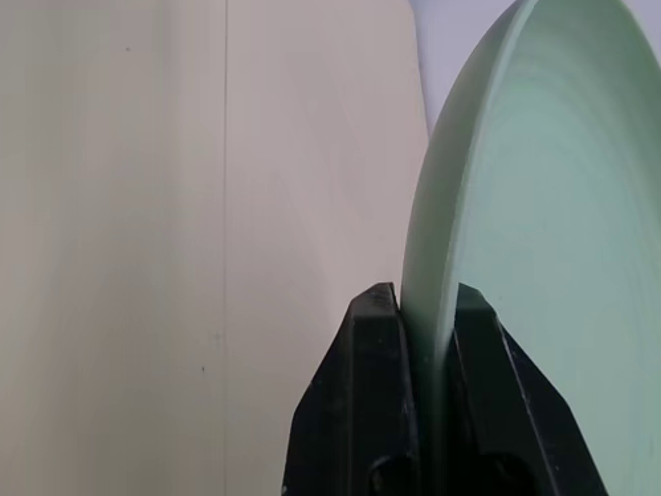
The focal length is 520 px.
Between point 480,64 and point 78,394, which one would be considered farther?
point 78,394

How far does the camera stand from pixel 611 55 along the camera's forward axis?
0.498ft

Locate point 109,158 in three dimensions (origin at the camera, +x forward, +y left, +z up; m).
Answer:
(0.264, 0.109, 0.044)

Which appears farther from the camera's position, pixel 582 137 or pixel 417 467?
pixel 582 137

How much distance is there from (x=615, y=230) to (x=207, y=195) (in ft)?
0.73

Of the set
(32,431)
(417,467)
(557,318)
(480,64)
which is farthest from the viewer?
(32,431)

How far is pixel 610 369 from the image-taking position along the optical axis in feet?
0.56

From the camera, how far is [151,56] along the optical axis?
0.31 m

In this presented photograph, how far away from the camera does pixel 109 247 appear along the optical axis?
251 millimetres

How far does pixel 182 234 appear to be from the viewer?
29.1 centimetres

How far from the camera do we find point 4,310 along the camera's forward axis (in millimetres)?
206

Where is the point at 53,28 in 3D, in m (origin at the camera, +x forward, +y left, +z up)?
(0.255, 0.132, 0.105)

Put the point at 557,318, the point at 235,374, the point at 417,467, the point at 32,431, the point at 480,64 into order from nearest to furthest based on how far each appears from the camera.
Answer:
1. the point at 417,467
2. the point at 480,64
3. the point at 557,318
4. the point at 32,431
5. the point at 235,374

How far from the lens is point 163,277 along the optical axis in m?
0.27

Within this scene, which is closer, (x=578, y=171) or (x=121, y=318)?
(x=578, y=171)

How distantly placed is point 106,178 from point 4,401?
0.359ft

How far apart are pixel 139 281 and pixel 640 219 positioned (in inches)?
8.68

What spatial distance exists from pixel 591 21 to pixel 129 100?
0.23 metres

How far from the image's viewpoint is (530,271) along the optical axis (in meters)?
0.14

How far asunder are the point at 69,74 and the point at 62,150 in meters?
0.04

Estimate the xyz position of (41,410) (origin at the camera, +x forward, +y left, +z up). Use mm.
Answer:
(208, 111, -63)

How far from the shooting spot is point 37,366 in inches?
8.29

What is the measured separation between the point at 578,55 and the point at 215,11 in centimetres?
29.3
